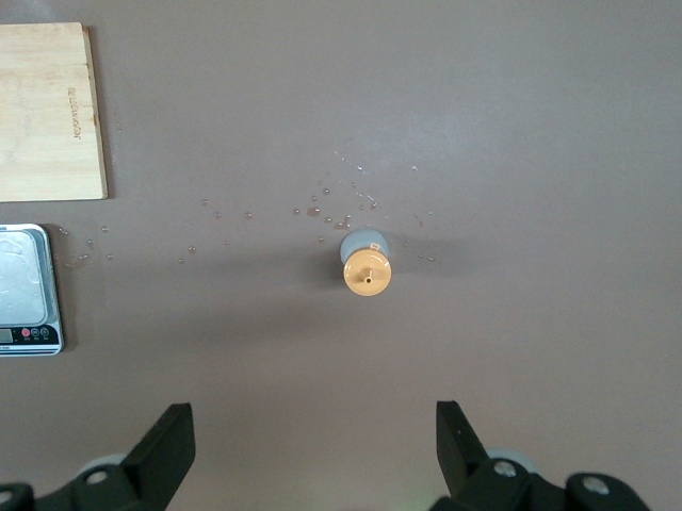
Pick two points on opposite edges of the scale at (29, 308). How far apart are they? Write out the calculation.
Actual size ≈ 20.3 cm
Opposite edges: (31, 225), (31, 355)
Size in pixels = 355 - 225 = 130 px
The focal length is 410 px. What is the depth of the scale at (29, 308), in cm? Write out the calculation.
Depth = focal length × actual size / size in pixels = 410 × 20.3 / 130 = 64.0 cm
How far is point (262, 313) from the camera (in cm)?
63.7
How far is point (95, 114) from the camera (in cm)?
58.2
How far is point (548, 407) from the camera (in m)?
0.651
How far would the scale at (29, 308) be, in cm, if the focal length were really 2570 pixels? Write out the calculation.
Depth = focal length × actual size / size in pixels = 2570 × 20.3 / 130 = 401.3 cm
